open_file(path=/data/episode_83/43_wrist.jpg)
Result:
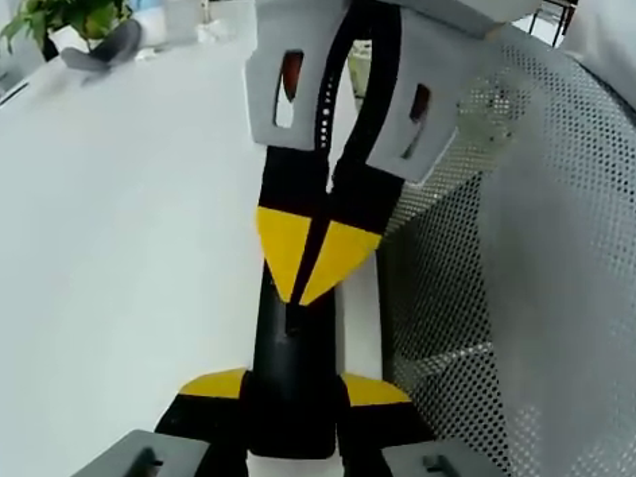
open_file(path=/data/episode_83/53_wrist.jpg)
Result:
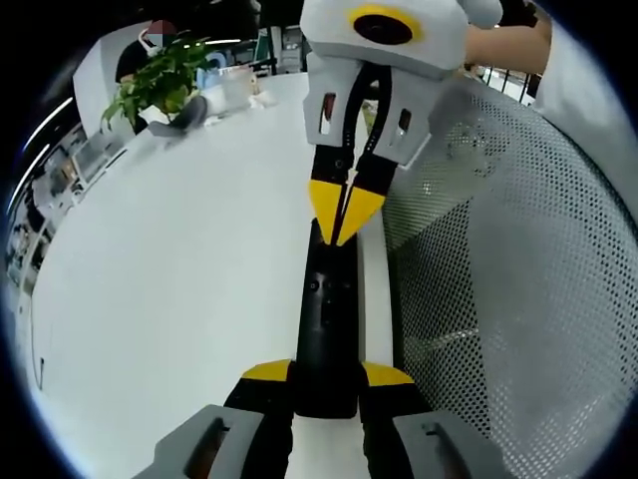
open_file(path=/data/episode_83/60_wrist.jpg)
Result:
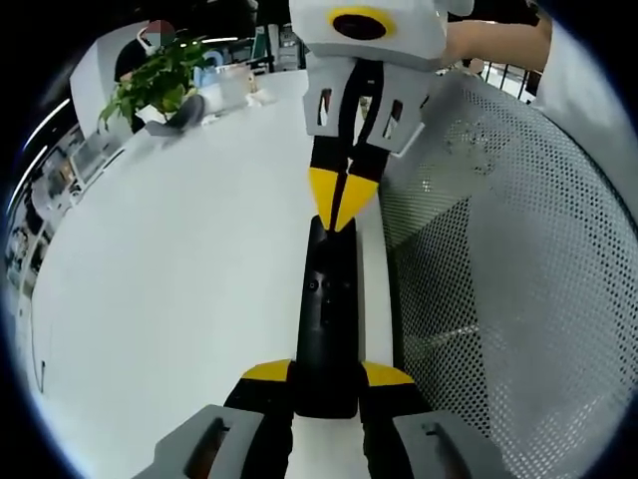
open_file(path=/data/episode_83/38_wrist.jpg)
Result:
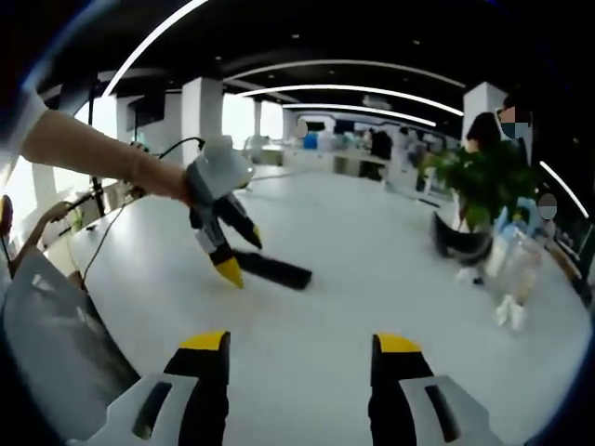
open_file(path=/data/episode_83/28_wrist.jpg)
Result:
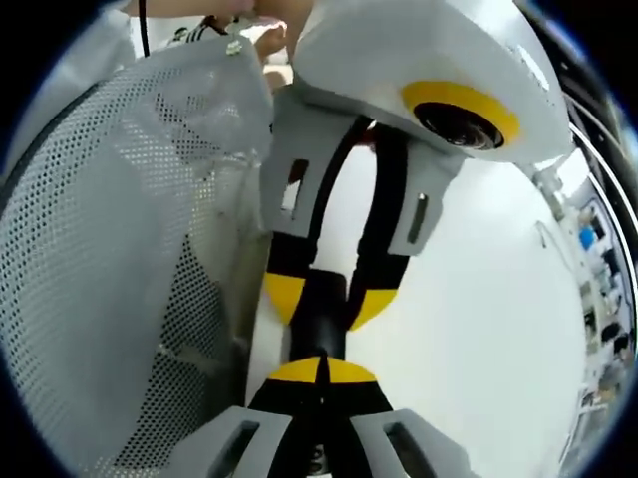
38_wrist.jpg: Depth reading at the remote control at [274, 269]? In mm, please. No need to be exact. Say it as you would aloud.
three hundred ten millimetres
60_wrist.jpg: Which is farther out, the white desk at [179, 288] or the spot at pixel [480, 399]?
the white desk at [179, 288]
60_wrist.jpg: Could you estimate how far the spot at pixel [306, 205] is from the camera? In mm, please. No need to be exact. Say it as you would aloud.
two hundred seven millimetres
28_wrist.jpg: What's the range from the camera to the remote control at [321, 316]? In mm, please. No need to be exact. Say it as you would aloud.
one hundred thirty-nine millimetres
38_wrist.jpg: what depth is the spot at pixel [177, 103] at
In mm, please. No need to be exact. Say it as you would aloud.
two thousand seven hundred ten millimetres
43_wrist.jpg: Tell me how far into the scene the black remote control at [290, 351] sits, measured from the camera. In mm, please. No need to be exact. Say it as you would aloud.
one hundred thirty-two millimetres
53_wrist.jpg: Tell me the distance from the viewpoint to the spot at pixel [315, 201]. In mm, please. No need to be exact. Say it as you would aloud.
one hundred thirty-eight millimetres
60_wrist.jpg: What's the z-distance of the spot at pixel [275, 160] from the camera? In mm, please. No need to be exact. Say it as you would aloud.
two hundred fifty-nine millimetres
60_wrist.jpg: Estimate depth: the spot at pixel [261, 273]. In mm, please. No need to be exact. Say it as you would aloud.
one hundred sixty-six millimetres
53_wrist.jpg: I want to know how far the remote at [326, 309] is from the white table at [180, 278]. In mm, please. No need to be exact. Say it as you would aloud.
one hundred forty-two millimetres
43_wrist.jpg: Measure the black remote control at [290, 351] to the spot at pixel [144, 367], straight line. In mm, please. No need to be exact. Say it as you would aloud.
seventy-nine millimetres
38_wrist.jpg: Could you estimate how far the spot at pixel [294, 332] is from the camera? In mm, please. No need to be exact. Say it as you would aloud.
two hundred twenty-two millimetres
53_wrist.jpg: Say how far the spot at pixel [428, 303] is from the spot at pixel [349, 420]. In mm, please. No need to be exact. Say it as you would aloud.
one hundred twelve millimetres
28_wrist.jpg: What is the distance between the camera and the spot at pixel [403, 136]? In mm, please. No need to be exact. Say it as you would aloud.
seventy-five millimetres
